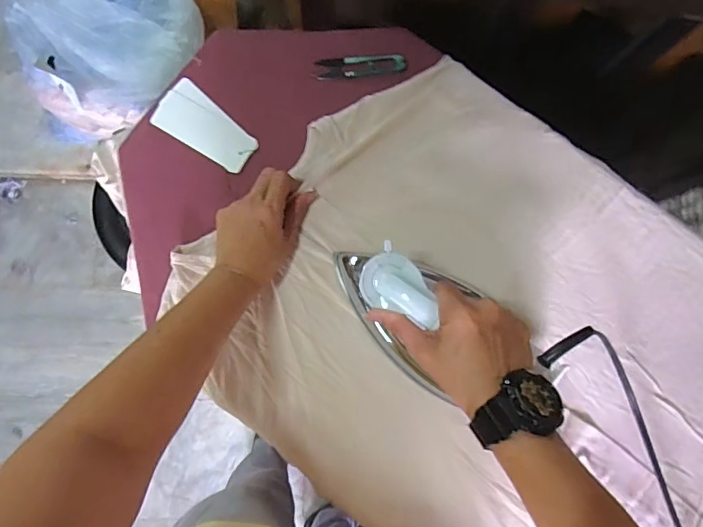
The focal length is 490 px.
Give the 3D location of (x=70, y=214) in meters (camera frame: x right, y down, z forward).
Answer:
(-0.777, -0.136, 1.364)

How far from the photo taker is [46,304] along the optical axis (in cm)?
134.7

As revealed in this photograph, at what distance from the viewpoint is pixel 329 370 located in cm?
53.1

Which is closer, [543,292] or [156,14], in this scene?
[543,292]

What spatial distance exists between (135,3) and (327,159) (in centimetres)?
88.8

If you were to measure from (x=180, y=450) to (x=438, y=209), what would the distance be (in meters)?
1.08

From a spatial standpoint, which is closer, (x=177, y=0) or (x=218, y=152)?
(x=218, y=152)

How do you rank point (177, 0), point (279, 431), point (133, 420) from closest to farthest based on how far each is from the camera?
point (133, 420)
point (279, 431)
point (177, 0)

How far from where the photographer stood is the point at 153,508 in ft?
4.29

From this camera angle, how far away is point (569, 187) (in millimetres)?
541

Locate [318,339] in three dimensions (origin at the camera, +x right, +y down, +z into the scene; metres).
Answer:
(-0.035, 0.082, 0.536)

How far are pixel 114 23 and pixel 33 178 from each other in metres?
0.57

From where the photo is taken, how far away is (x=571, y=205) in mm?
539

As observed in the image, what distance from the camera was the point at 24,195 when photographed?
1.38 meters

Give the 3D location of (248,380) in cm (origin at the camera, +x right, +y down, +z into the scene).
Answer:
(-11.1, 12.7, 53.1)

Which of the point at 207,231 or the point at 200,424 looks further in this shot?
the point at 200,424

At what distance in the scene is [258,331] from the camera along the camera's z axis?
1.759ft

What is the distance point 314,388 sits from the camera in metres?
0.53

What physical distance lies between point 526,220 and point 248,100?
1.119ft

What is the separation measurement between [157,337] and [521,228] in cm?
38.3

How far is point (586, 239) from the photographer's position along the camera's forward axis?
0.54 metres

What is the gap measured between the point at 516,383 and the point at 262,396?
0.902 ft

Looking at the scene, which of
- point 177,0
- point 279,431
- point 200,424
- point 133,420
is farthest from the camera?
point 200,424
